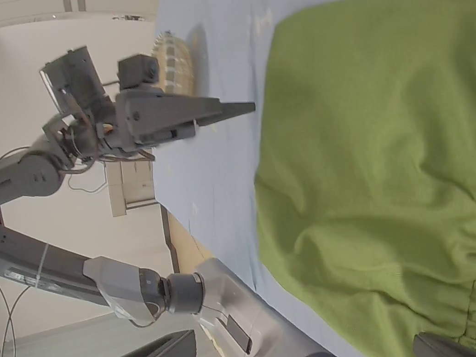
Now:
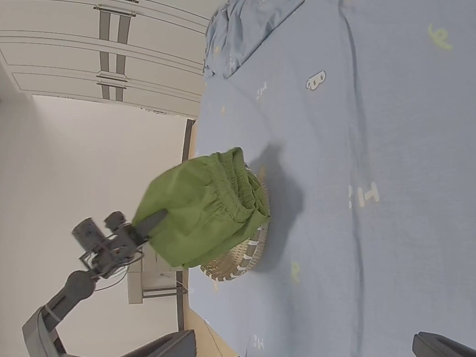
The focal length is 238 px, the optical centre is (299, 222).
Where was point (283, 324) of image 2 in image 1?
[208, 180]
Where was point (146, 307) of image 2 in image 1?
[131, 219]
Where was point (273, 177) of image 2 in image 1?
[202, 38]
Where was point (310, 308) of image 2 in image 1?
[223, 155]
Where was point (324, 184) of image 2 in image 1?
[234, 26]
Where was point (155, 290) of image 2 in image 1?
[138, 201]
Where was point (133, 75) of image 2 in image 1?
out of view
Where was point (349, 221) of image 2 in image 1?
[248, 52]
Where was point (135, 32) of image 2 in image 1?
out of view
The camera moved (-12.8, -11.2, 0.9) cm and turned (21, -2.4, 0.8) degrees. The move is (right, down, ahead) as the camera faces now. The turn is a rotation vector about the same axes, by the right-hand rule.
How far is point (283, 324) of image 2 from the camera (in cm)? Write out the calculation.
In image 1: (208, 180)
Lens distortion: too large to triangulate
Depth by eye ≈ 43.9 cm
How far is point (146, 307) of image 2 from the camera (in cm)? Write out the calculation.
In image 1: (131, 219)
Lens distortion: too large to triangulate
Depth by eye ≈ 273.2 cm
